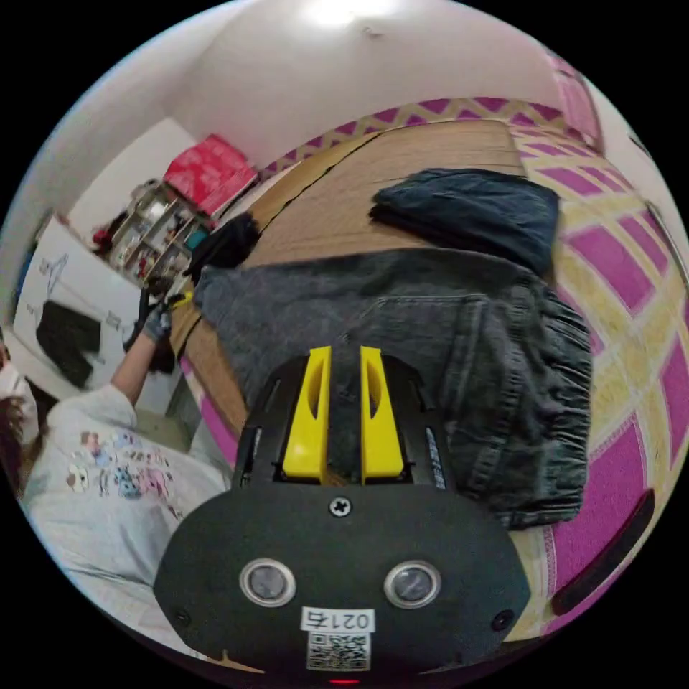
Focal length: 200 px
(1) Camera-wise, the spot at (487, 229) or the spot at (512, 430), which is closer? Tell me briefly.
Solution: It's the spot at (512, 430).
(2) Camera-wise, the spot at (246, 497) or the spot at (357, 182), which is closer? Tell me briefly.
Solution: It's the spot at (246, 497).
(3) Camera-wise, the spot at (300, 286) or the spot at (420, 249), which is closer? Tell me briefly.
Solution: It's the spot at (420, 249).
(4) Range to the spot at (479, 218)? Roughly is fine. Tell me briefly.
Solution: The spot at (479, 218) sits about 9 in away.
